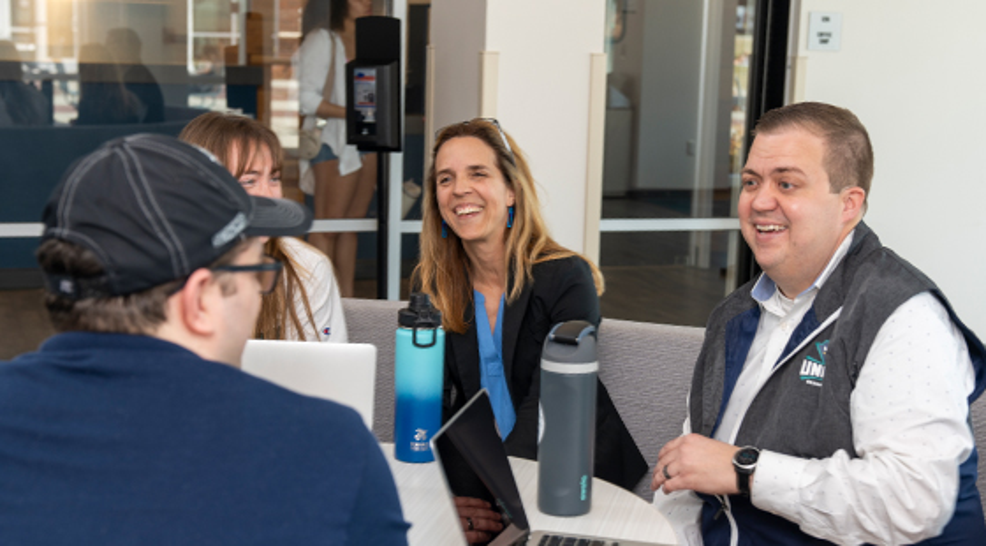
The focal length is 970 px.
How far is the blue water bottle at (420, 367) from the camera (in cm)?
181.0
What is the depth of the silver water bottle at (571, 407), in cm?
156.1
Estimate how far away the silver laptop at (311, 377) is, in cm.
165.8
